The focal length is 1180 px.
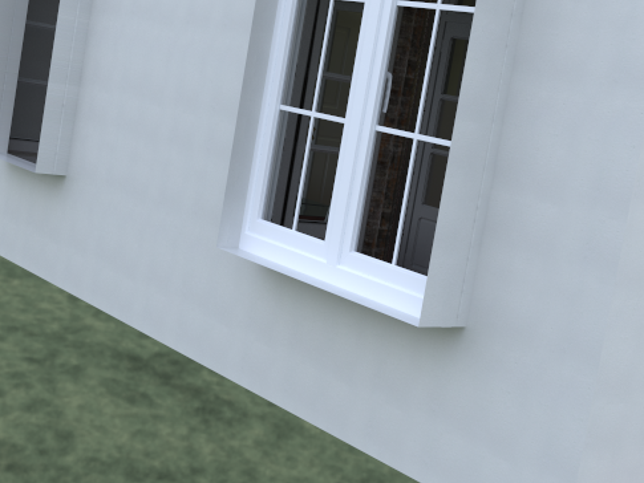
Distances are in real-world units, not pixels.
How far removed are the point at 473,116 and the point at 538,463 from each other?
1359 millimetres

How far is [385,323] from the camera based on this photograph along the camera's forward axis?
5160mm

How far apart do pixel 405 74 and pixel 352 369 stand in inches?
98.1

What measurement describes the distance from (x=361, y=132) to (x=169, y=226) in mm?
1843

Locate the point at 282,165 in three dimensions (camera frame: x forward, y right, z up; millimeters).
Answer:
(6822, -227, 440)

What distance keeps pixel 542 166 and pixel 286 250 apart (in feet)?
4.94

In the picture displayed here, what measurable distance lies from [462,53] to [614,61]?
4.84m

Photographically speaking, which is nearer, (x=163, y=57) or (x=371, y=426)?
(x=371, y=426)

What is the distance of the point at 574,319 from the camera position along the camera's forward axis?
14.1 feet

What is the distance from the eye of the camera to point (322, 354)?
551cm

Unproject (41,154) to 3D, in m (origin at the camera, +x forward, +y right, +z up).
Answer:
(7.55, -1.74, 0.55)

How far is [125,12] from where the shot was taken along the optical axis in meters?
7.17

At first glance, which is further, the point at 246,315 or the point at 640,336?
the point at 246,315

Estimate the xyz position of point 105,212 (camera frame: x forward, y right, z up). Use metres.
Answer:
(7.24, -1.29, 0.17)

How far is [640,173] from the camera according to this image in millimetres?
4131

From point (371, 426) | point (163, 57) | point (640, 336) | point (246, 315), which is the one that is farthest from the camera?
point (163, 57)

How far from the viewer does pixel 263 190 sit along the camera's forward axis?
18.9 ft

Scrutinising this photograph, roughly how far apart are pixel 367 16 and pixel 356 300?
1259 millimetres

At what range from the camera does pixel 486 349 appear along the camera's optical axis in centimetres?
466

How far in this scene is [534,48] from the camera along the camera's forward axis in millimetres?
4531

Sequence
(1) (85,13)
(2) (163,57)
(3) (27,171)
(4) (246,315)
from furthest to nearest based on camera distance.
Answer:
1. (3) (27,171)
2. (1) (85,13)
3. (2) (163,57)
4. (4) (246,315)

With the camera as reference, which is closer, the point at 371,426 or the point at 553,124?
the point at 553,124

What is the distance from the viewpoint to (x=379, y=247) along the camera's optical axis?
736 cm
